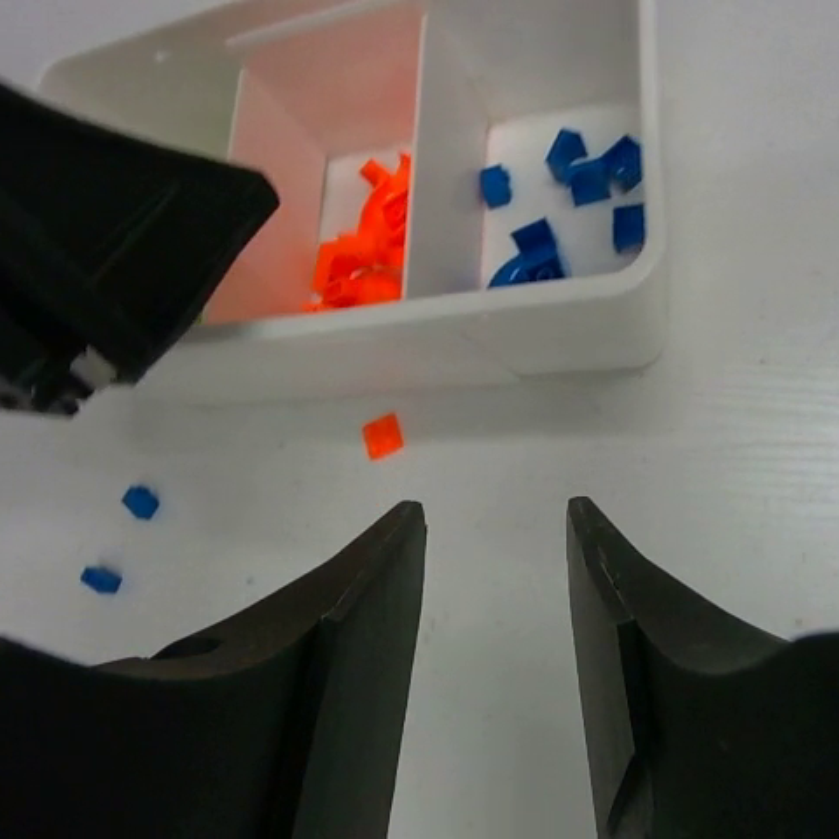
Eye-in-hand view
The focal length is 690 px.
Taking image rows numbered from the bottom, is the row of the dark blue lego at pixel (568, 147) minus the row of the tiny blue brick at pixel (140, 499) positive or negative?
Positive.

Reading the image line by line, starting at the top like a page of text, which of the tiny blue brick at pixel (140, 499) or the dark blue lego at pixel (568, 147) comes earlier?
The dark blue lego.

Relative to the gripper in the camera image, which side does the tiny blue brick at pixel (140, 499) leave unoccupied, right or left?
Right.

Suppose the frame gets spun around a half turn. Would the dark blue lego at pixel (568, 147) then be to the right or left of the tiny blue brick at pixel (140, 499)?
Left.

